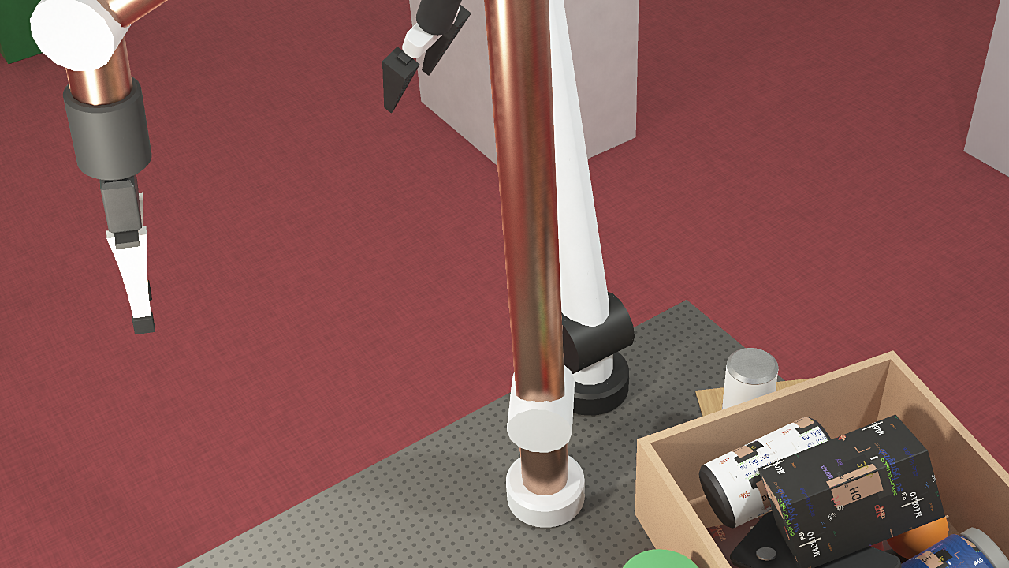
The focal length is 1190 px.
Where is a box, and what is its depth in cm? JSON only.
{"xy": [852, 491], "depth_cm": 106.2}
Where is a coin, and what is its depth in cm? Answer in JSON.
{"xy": [766, 554], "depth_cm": 112.5}
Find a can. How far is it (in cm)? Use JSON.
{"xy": [741, 474], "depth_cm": 112.4}
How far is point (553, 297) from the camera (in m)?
1.073
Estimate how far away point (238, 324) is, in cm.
279.5
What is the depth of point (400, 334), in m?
2.739
